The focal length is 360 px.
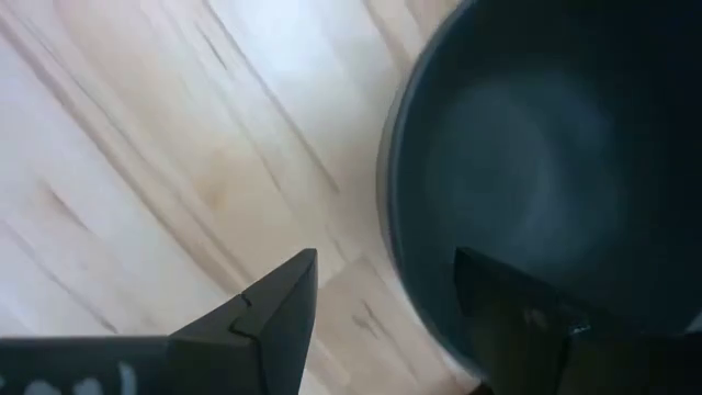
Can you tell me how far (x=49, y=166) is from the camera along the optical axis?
5.62 inches

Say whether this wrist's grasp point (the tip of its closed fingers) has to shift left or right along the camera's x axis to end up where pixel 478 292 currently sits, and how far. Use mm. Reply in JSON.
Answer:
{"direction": "right", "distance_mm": 22}

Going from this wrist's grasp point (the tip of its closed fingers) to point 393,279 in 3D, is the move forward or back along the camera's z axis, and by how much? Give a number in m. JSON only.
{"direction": "forward", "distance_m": 0.075}

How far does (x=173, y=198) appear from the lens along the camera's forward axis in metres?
0.155

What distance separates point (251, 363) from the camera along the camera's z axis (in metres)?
0.055

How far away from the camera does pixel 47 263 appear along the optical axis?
0.146 metres

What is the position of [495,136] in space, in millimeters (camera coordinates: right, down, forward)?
(67, -29, 166)

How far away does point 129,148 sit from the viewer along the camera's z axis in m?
0.149

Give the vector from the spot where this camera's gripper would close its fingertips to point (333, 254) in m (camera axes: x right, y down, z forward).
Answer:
(-0.019, 0.008, 0.065)

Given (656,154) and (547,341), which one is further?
(656,154)

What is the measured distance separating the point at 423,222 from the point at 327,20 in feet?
0.333

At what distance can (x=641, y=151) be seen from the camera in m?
0.152

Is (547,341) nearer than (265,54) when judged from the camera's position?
Yes

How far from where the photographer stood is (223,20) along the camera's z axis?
15.3 cm

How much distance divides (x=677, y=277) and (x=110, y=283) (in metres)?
0.236

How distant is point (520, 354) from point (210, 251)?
0.132 m

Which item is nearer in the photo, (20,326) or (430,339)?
(20,326)

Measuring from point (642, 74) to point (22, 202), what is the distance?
10.02 inches

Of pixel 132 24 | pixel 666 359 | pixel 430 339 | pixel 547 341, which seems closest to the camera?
pixel 666 359

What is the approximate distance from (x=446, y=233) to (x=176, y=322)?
129mm

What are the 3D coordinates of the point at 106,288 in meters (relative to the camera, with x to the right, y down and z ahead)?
(-0.105, 0.038, 0.152)

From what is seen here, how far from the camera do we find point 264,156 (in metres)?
0.162

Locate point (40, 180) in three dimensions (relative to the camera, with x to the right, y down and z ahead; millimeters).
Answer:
(-126, -7, 142)

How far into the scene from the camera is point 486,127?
16.5 centimetres

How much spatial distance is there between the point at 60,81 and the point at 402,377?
0.681 ft

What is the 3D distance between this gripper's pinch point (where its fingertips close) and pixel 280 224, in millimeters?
73

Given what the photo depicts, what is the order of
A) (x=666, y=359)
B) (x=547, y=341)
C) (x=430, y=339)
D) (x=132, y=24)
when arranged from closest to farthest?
(x=666, y=359) → (x=547, y=341) → (x=132, y=24) → (x=430, y=339)
